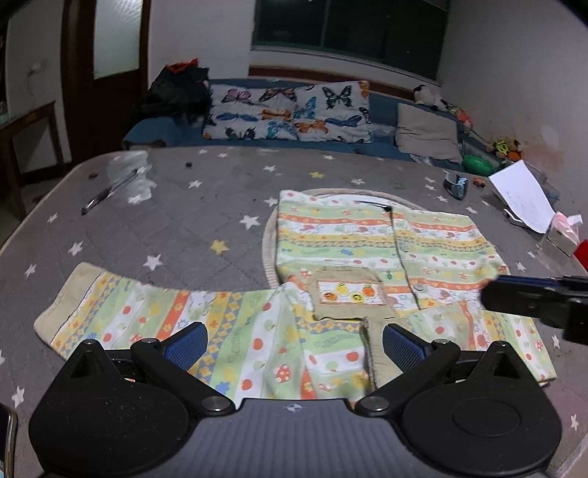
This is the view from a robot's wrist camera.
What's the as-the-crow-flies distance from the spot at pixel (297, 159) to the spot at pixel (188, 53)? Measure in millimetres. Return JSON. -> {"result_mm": 1768}
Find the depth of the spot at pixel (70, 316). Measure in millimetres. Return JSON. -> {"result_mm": 188}
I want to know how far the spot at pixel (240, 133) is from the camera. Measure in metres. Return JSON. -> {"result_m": 1.533}
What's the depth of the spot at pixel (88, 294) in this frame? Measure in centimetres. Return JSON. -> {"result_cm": 20.8}
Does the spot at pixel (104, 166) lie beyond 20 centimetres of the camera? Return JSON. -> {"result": true}
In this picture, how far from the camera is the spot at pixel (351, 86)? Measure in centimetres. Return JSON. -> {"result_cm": 164.8}
